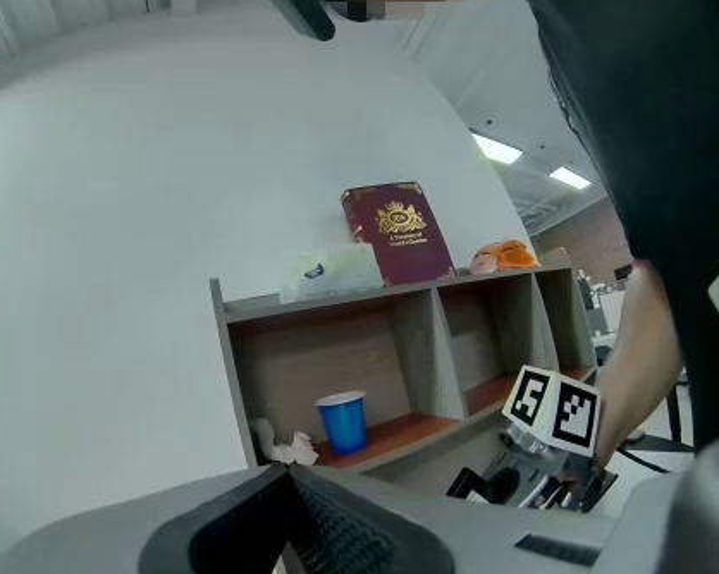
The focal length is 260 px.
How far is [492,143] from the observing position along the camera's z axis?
212.3 cm

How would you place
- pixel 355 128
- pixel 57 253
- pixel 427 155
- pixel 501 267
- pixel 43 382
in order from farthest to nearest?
pixel 427 155
pixel 355 128
pixel 501 267
pixel 57 253
pixel 43 382

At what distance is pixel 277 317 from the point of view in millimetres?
320

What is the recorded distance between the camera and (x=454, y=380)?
377 mm

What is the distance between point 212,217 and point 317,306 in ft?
0.989

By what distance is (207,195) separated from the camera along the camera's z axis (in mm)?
458

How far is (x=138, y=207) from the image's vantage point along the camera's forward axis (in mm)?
392

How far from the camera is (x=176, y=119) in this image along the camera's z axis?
49.6cm

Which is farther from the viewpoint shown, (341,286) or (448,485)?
(448,485)

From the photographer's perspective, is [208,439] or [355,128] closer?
[208,439]

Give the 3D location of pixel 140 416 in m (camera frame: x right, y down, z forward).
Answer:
(-0.339, 0.199, 0.276)

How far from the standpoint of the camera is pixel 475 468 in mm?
493

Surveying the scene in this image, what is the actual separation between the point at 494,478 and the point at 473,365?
1.123ft

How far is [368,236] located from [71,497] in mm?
718

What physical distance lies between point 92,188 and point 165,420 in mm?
518

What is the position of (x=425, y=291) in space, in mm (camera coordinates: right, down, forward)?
(102, 5, 413)

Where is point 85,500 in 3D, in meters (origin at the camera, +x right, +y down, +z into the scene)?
(-0.432, 0.345, 0.174)

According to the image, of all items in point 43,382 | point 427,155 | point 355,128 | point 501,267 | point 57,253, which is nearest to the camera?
point 43,382

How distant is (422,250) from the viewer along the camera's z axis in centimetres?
49.3

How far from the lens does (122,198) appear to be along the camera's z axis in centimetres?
38.4

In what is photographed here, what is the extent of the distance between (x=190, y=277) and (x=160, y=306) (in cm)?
7.3

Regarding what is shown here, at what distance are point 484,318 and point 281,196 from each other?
0.530 m

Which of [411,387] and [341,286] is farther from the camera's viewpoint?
[411,387]
